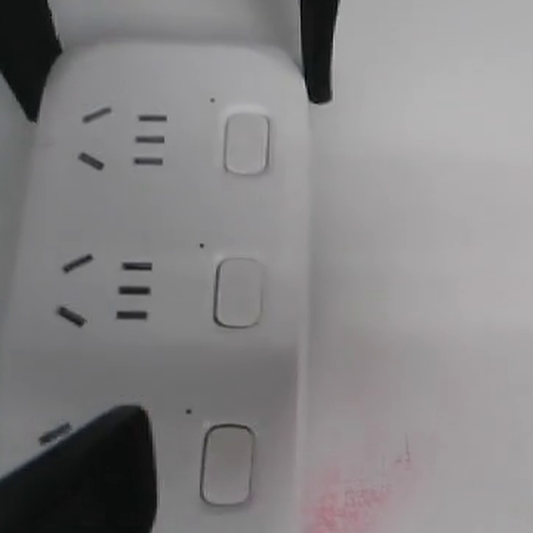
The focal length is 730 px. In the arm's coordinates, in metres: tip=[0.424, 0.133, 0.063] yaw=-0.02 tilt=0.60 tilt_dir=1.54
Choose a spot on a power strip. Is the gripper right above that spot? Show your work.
Power strip: pixel (160, 290)
Spot straight below the gripper: (360, 490)
Gap right in the image ≈ -0.052 m
Gap up in the image ≈ 0.048 m
Image right, in the arm's axes = (cos(yaw), sin(yaw)) = (cos(-0.02), sin(-0.02)) = (1.000, -0.020)
Image up, in the arm's axes = (-sin(yaw), cos(yaw)) = (0.020, 1.000)
Move = gap right · image right + gap up · image up = -0.052 · (1.000, -0.020) + 0.048 · (0.020, 1.000) = (-0.051, 0.049) m
Goal = tip + move = (0.424, 0.133) + (-0.051, 0.049) = (0.373, 0.182) m
Distance to move = √((-0.051)² + 0.049²) = 0.071 m
Lined up (within 0.02 m)? 0.071 ≥ 0.02, so no
